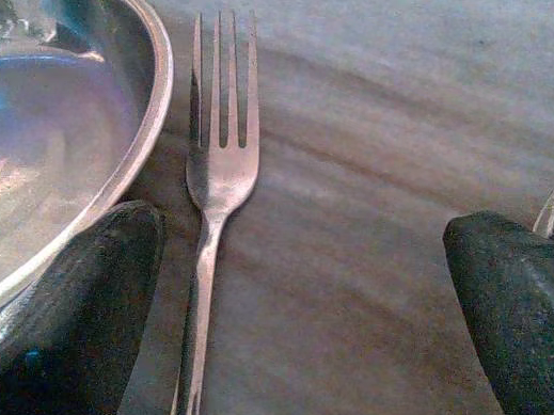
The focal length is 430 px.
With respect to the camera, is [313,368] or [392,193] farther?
[392,193]

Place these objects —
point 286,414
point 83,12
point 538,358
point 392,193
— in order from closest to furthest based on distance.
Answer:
point 538,358 → point 286,414 → point 392,193 → point 83,12

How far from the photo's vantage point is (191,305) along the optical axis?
4.42 inches

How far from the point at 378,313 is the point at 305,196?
1.59 inches

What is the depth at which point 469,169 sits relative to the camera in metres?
0.135

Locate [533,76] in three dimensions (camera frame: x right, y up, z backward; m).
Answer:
(0.093, 0.048, -0.157)

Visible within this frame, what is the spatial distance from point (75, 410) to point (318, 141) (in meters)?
0.106

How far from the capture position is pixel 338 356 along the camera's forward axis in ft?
0.345

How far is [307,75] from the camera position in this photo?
162mm

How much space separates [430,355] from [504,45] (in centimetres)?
12.7

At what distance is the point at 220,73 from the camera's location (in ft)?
0.538

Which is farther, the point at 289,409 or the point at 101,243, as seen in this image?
the point at 289,409

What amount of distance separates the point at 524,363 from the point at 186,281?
0.080 meters

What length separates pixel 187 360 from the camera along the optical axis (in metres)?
0.105

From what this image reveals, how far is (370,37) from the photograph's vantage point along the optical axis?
0.173 metres

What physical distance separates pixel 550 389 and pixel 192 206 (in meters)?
0.097

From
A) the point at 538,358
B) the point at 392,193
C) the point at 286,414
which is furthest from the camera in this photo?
the point at 392,193

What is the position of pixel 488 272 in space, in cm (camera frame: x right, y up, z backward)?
(3.8, -1.2, -8.0)

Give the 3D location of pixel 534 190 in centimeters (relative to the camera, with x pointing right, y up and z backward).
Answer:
(7.6, 0.5, -12.9)

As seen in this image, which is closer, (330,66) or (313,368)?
(313,368)

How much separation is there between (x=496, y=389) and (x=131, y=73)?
13.7 cm

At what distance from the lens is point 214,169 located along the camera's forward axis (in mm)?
136

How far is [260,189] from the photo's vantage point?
0.133 metres
